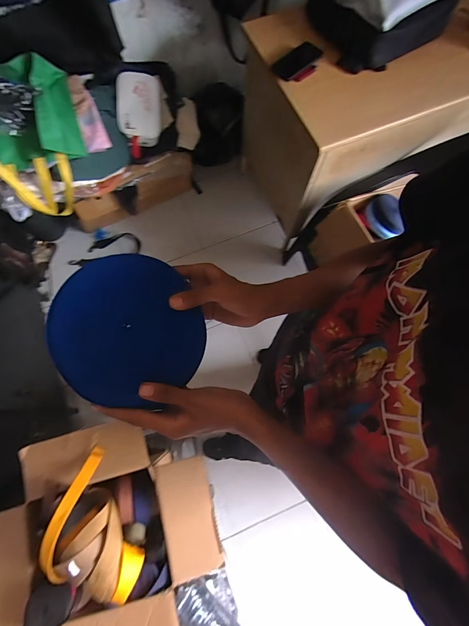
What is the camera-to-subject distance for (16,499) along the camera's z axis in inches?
36.35

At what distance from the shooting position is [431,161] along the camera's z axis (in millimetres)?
1126

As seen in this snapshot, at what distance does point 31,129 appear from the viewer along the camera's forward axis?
38.42 inches

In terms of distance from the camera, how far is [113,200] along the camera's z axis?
1383 mm

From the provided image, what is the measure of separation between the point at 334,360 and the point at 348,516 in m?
0.166

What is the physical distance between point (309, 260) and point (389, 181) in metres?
0.408

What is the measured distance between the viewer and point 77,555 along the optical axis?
23.18 inches

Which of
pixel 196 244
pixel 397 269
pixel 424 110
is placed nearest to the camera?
pixel 397 269

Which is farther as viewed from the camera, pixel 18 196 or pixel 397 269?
pixel 18 196

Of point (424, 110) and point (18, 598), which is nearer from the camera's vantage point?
point (18, 598)

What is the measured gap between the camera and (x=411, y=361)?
274 mm

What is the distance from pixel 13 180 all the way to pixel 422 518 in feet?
4.446

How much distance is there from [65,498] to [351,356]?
0.618 meters

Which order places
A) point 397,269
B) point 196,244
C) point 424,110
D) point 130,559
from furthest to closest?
point 196,244, point 424,110, point 130,559, point 397,269

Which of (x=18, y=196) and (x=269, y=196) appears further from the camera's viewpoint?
(x=269, y=196)

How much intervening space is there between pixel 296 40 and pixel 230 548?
1801mm

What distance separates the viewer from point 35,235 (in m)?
1.495

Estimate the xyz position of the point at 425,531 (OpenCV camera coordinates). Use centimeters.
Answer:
(16.1, 18.4, 28.9)

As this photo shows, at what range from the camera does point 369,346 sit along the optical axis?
1.204 ft

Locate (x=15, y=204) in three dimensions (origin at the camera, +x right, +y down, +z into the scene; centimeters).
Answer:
(-81.4, -40.6, 110.4)

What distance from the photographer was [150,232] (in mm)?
1601

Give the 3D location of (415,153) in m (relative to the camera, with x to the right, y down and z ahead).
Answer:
(0.670, -0.599, 1.165)

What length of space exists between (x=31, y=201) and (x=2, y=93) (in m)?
0.345
